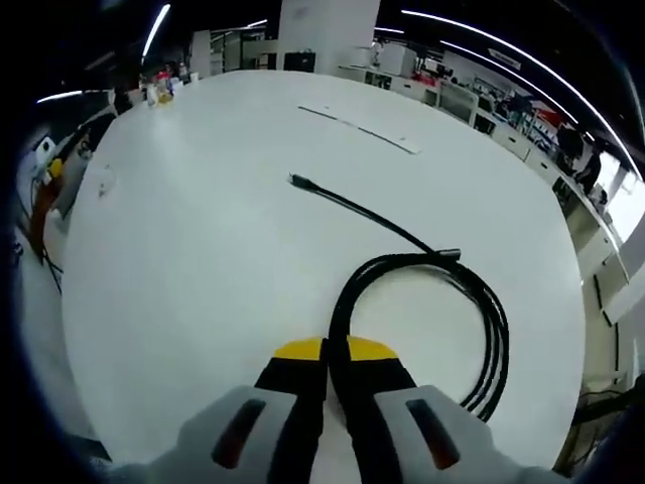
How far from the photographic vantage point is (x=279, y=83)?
688mm

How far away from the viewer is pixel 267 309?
0.465 ft

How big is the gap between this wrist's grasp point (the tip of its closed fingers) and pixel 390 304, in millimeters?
43

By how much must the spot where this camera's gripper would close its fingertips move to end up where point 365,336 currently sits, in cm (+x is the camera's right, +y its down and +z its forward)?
(1.0, 0.7, 1.0)

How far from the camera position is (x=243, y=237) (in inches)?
7.00

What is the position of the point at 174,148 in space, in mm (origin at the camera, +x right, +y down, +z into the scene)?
(-297, -182, 282)

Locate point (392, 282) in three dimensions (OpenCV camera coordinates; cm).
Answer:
(4.7, 3.0, 16.7)

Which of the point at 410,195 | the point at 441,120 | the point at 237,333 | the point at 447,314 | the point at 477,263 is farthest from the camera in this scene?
the point at 441,120

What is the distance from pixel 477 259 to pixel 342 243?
0.490 ft

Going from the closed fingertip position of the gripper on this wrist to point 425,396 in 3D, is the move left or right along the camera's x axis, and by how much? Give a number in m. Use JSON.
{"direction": "right", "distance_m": 0.020}

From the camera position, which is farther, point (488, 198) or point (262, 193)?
point (488, 198)

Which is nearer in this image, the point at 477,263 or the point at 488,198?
the point at 477,263

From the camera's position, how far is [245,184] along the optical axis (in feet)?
0.736

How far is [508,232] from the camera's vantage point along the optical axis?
23.4 cm

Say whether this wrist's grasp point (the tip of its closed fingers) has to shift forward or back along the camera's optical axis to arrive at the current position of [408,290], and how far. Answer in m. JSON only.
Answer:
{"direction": "forward", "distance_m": 0.036}

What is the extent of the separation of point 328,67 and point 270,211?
3132mm

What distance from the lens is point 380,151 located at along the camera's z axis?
31.0 centimetres

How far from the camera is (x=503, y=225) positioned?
24.2 centimetres

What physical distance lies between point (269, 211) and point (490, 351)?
0.246 meters

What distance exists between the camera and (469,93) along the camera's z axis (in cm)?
114.2

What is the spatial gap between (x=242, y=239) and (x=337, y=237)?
3.34 inches

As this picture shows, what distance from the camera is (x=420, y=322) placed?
0.483 feet

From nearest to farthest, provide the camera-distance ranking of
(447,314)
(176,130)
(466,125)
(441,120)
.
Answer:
(447,314)
(176,130)
(441,120)
(466,125)

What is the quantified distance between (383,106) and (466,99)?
1.435 m

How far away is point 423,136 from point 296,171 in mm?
324

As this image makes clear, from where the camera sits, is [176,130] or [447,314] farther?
[176,130]

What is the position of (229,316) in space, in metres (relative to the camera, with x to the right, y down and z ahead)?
(-0.075, 0.050, 0.134)
